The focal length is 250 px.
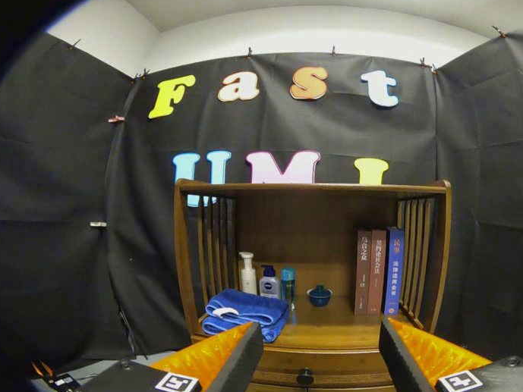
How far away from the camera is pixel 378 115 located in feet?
3.544

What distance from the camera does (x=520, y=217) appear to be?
517mm

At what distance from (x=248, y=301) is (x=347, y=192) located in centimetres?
38.7

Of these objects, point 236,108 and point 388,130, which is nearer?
point 388,130

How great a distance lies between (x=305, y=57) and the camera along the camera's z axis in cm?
119.7

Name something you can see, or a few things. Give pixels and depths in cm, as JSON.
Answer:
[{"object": "towel", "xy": [245, 313], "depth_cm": 50.5}, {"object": "drawer", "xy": [317, 367], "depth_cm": 40.0}, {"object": "cabinet", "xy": [188, 274], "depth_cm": 51.0}]

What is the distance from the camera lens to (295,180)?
110.4cm

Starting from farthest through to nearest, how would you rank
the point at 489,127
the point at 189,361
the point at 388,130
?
the point at 388,130, the point at 489,127, the point at 189,361

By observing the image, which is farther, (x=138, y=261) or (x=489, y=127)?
(x=138, y=261)

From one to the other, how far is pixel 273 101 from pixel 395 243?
3.197ft

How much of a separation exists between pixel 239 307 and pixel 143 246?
3.035 ft

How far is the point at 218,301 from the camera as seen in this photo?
53.0cm

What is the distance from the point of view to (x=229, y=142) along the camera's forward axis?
1.197 metres

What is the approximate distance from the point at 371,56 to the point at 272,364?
1658 millimetres

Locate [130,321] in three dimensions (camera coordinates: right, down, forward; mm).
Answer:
(-852, 790, 1161)

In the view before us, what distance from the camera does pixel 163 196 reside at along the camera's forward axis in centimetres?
122.7

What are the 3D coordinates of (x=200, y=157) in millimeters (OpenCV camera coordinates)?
(-309, -223, 1213)

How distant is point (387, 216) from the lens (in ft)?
2.338
